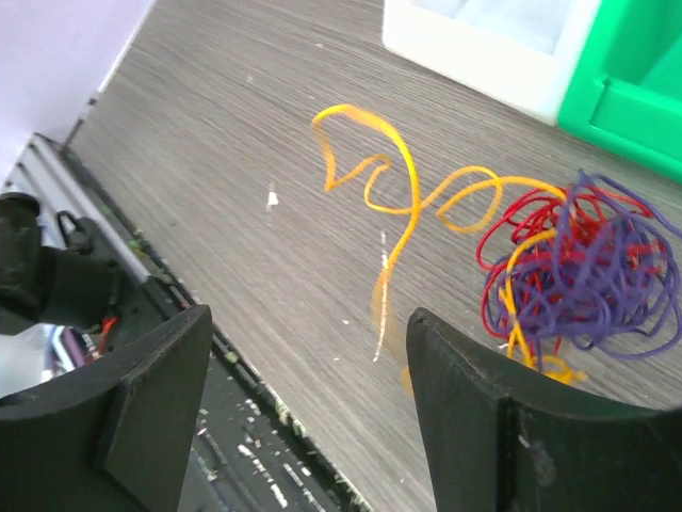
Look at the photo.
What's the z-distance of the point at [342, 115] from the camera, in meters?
about 0.331 m

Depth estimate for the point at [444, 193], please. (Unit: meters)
about 0.277 m

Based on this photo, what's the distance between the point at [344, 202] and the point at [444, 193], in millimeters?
about 68 mm

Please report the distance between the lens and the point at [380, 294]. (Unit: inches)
about 11.0 in

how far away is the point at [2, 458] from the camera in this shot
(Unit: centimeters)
about 4.9 cm

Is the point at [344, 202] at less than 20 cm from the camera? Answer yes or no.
no

